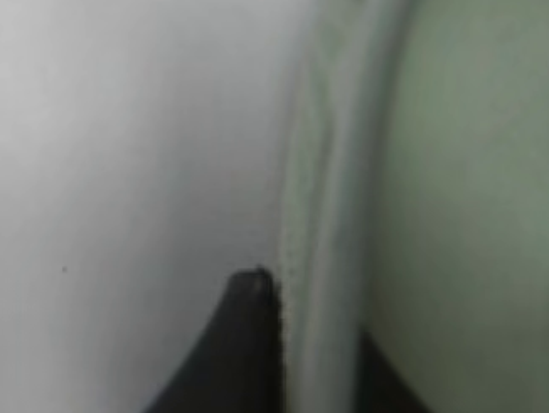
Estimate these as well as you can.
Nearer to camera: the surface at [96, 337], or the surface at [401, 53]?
The surface at [401, 53].
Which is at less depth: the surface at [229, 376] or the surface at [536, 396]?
The surface at [229, 376].
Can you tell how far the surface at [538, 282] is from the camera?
8.0 inches.
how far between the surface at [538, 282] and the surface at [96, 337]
4.5 inches.
